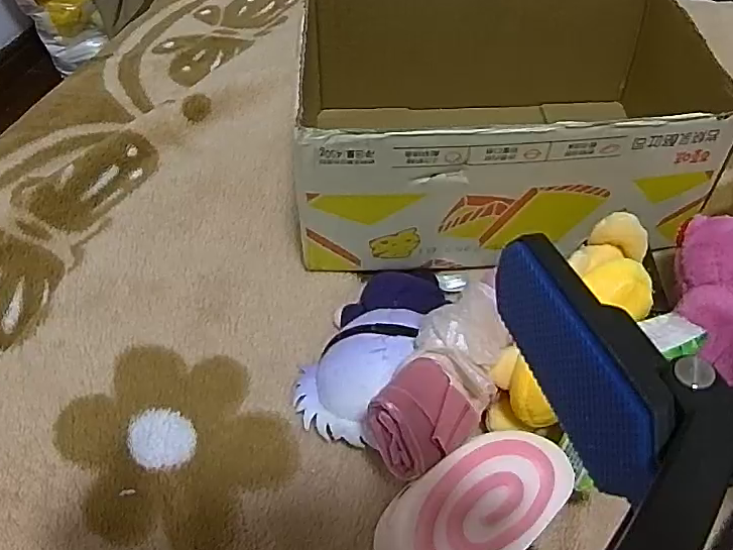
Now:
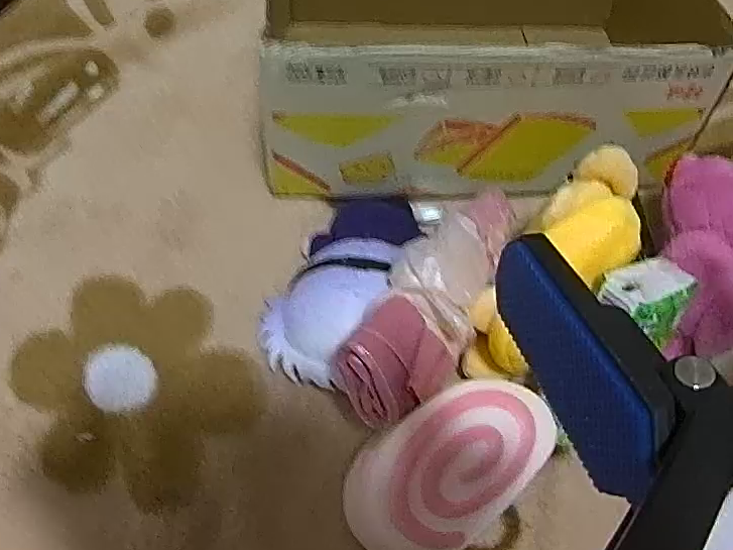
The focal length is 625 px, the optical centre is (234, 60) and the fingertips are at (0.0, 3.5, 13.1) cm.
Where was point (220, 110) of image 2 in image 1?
[255, 191]
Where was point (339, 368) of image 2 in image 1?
[369, 425]
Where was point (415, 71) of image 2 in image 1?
[438, 151]
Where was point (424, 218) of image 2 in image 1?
[449, 287]
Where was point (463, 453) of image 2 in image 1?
[485, 498]
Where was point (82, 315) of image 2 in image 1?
[124, 381]
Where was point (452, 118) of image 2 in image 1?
[473, 194]
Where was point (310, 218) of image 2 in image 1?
[341, 291]
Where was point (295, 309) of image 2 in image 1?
[328, 374]
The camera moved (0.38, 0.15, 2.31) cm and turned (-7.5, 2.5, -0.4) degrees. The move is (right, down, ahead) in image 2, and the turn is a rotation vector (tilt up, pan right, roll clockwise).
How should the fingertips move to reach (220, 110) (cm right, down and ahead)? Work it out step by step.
Match in image 1: (255, 191)
Lens distortion: small
With the camera's turn undone = (255, 191) rotated by (7.5, -2.5, 0.4) degrees = (227, 107)
Disparity in x = 227 − 220 = 7 px, too small to triangulate
Depth by eye ≈ 38.6 cm
Right of the camera = (x − centre x) × depth ÷ focal length = (220 − 234) × 38.6 ÷ 625 = -0.9 cm
Down from the camera = (y − centre y) × depth ÷ focal length = (110 − 60) × 38.6 ÷ 625 = 3.1 cm
Offset = (right, down, depth) − fingertips = (-0.9, 3.1, 38.6) − (0.0, 3.5, 13.1) = (-0.9, -0.4, 25.5) cm
Is that point where the fingertips would close? no
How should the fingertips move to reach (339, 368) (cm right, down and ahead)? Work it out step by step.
Match in image 1: (369, 425)
Lens distortion: too large to triangulate
Depth by eye ≈ 20.9 cm
Right of the camera ≈ 3.9 cm
Down from the camera ≈ 11.4 cm
Offset = (right, down, depth) − fingertips = (3.9, 11.4, 20.9) − (0.0, 3.5, 13.1) = (3.9, 7.9, 7.8) cm
Is that point where the fingertips would close? no
